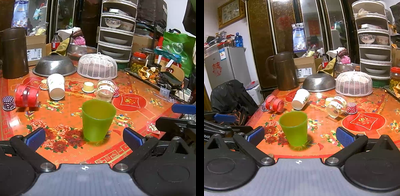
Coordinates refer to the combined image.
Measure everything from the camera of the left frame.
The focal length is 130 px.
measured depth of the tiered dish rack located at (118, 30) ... 65 cm
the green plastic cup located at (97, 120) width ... 6 cm
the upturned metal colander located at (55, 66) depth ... 62 cm
